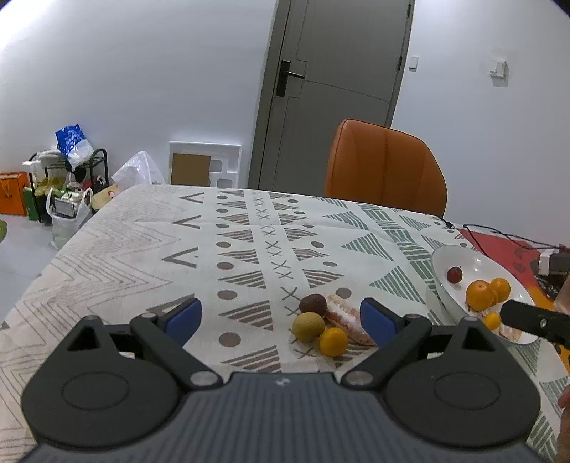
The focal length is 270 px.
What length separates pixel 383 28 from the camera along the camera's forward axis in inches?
48.80

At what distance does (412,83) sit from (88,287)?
5.995 feet

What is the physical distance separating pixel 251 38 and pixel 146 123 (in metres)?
0.814

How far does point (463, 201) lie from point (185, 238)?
118.9cm

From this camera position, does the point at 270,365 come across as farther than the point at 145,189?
No

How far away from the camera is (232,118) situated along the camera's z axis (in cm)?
147.2

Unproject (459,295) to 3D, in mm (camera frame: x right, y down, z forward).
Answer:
(244, 77, 304)

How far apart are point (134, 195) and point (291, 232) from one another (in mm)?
280

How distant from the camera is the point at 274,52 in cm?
128.7

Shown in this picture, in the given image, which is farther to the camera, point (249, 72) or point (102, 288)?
point (249, 72)

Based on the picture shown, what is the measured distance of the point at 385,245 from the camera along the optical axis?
39.3cm

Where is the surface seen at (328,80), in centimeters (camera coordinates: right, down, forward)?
(28.4, -97.7, 141.8)

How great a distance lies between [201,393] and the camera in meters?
0.053

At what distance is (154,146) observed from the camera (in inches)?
57.82

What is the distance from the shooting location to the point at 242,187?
1.691 m

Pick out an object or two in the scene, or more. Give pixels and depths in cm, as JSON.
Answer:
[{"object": "small orange", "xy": [332, 341], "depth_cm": 20.8}, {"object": "grey door", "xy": [338, 71], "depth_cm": 138.9}, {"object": "orange chair", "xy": [385, 167], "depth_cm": 78.4}, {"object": "yellow-green fruit", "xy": [308, 325], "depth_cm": 22.0}, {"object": "patterned tabletop", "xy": [143, 249], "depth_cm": 28.9}, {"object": "peeled pinkish citrus segment", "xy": [347, 321], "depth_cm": 23.5}]

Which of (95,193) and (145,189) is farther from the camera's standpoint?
(95,193)

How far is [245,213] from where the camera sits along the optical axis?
1.349ft
